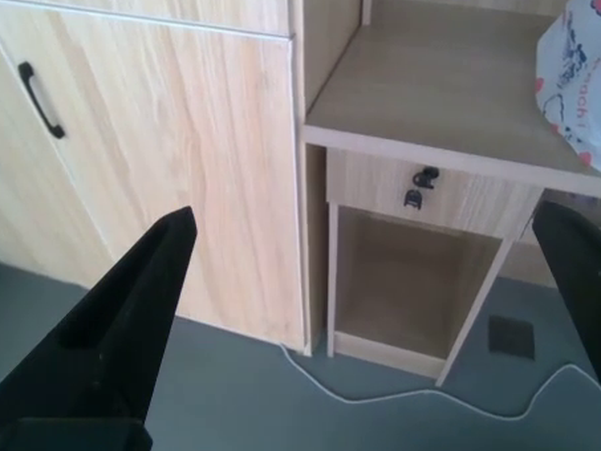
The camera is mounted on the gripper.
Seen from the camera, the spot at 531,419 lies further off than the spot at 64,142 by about 21.1 cm.
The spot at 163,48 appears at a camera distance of 55.5 cm.
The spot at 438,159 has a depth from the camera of 54.5 cm.
